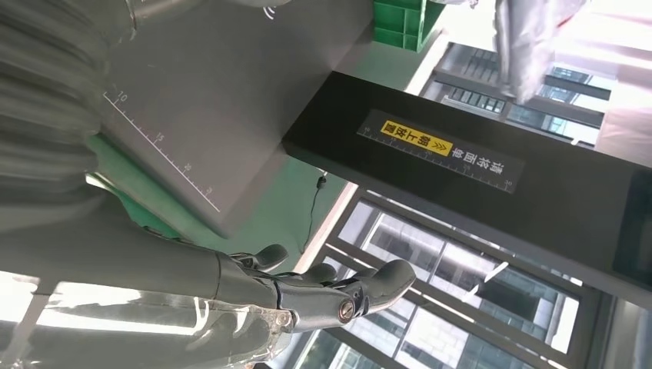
Please tell me the depth of the spot at x=585, y=168 as seen from the camera. (Unit: inches) Reply in plain English. The spot at x=585, y=168 appears at a camera distance of 13.4 inches.
Of the spot at x=446, y=174 and the spot at x=541, y=236, which is a longer way from the camera? Reply in plain English. Looking at the spot at x=446, y=174 and the spot at x=541, y=236, the one further back is the spot at x=446, y=174.
Tell me how far it is between the spot at x=523, y=223 and the spot at x=446, y=174. (Unit: inches) Reply in plain English. A straight line from the spot at x=523, y=223 to the spot at x=446, y=174 would be 3.5 inches long.
Find the distance between the spot at x=523, y=223 and the camera. (Unit: inches) Reply in plain English. Relative to the camera, the spot at x=523, y=223 sits at a depth of 12.8 inches.
Determine the distance from the spot at x=591, y=260 to the spot at x=585, y=168. (Unit: inches) Reply in plain English. Straight-line distance, the spot at x=591, y=260 to the spot at x=585, y=168: 3.9 inches.
Of the spot at x=591, y=260 and the spot at x=357, y=151, which sits deeper in the scene? Reply in plain English. Out of the spot at x=591, y=260 and the spot at x=357, y=151, the one further from the camera is the spot at x=357, y=151.
What depth would a depth sensor at the camera report for the spot at x=623, y=196? (Unit: inches) Reply in plain English. The distance from the camera to the spot at x=623, y=196 is 12.6 inches.
